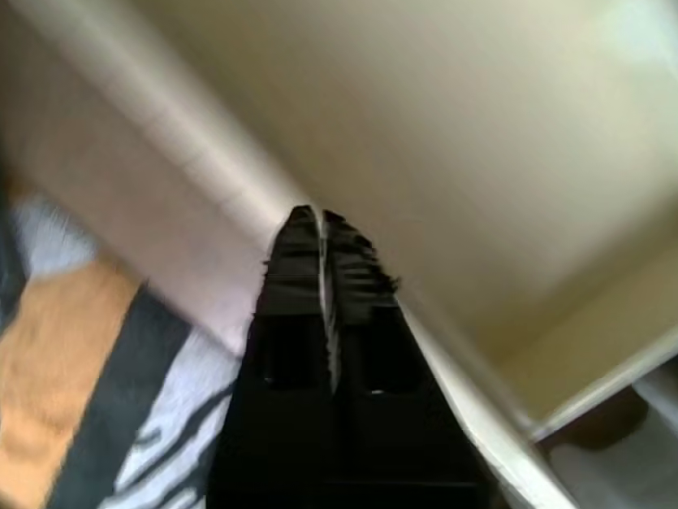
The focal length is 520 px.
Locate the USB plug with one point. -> not in frame
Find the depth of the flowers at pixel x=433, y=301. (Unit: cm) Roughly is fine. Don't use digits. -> no flowers in view
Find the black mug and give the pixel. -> can't see any black mug
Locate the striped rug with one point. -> x=72, y=400
